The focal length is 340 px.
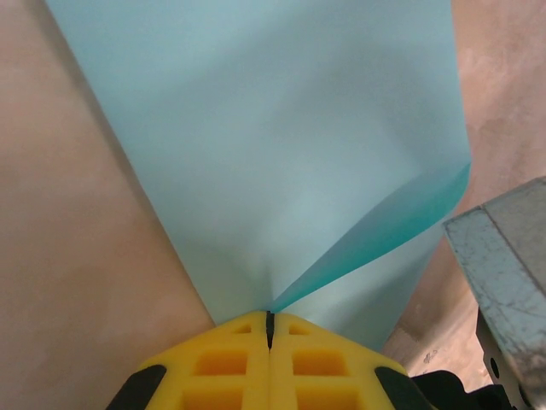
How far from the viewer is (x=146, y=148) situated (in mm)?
65

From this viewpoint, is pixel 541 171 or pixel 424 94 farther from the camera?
pixel 541 171

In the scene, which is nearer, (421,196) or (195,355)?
(195,355)

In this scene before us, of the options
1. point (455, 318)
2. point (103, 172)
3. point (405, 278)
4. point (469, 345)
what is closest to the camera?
point (103, 172)

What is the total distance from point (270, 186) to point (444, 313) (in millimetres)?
126

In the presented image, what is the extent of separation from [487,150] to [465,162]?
17 millimetres

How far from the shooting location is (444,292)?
15.1cm

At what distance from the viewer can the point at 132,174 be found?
0.212 feet

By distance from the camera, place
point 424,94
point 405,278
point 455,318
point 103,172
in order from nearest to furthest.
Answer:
1. point 103,172
2. point 424,94
3. point 405,278
4. point 455,318

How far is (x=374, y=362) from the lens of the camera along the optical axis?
0.213ft

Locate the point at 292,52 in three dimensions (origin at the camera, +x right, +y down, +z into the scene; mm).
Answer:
(6, -35, 76)

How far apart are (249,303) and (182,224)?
30mm

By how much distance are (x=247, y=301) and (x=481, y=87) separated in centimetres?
11.4

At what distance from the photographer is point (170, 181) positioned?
0.226 feet

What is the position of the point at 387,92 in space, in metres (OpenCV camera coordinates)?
(0.034, -0.033, 0.096)

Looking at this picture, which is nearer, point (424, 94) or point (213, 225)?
point (213, 225)

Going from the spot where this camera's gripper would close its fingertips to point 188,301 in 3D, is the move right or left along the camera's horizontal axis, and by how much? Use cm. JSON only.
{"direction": "left", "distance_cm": 1.9}

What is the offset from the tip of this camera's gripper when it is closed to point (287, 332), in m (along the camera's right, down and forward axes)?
(0.004, -0.005, -0.015)

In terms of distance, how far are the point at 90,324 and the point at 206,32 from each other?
6.3cm

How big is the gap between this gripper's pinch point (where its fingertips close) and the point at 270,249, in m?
0.02

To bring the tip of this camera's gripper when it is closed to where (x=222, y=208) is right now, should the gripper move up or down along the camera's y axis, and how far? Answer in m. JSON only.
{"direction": "up", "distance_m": 0.034}

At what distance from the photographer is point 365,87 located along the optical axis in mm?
91

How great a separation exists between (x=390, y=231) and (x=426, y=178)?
0.075 feet

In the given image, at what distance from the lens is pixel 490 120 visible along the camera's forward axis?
13.2 centimetres

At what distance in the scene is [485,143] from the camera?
0.442ft

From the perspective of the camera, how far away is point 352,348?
0.233 ft

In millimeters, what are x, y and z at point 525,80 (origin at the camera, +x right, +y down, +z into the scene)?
(108, -53, 139)
